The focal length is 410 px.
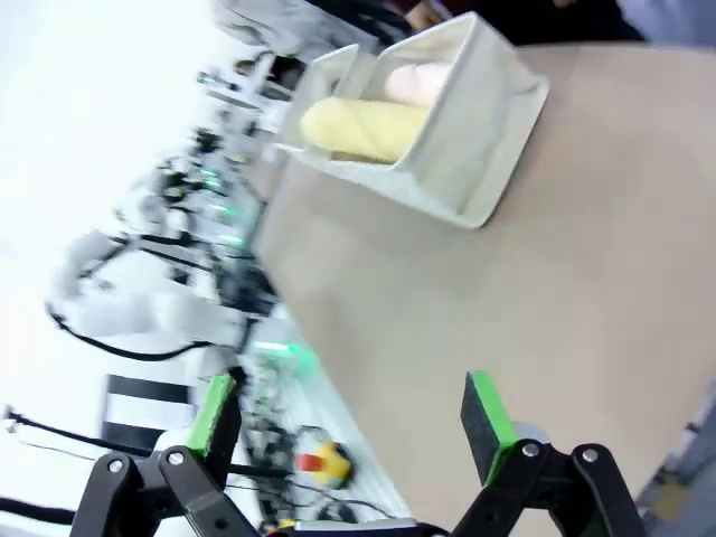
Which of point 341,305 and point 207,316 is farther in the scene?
point 207,316

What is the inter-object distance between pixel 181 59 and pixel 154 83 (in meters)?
0.360

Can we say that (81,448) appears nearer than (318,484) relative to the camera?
No

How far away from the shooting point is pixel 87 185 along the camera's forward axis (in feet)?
10.907

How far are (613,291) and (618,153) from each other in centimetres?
14.0

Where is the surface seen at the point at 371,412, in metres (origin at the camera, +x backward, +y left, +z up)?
(-0.537, -0.016, -0.183)

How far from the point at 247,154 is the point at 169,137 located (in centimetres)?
130.8

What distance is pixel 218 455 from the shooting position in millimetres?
106

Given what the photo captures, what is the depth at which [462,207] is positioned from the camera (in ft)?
1.496

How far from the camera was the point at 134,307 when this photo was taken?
101.6 centimetres

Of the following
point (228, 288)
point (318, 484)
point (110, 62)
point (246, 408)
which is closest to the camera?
point (318, 484)

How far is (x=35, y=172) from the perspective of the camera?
3.009m

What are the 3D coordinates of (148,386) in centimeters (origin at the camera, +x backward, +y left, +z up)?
(-135.2, 79.8, -40.6)

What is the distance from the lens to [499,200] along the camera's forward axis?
45.4cm

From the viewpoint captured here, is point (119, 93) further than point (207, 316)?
Yes

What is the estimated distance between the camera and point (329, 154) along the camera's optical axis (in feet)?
2.160

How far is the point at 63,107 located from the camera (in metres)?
2.985

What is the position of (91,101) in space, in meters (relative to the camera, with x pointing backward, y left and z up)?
(-3.091, 2.630, 1.731)

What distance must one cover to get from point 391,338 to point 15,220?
4.296m

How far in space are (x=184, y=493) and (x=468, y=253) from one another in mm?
440

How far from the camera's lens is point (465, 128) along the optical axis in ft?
1.304

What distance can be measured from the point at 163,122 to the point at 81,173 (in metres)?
0.991

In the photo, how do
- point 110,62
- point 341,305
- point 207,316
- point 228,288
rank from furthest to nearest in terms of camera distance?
point 110,62, point 228,288, point 207,316, point 341,305
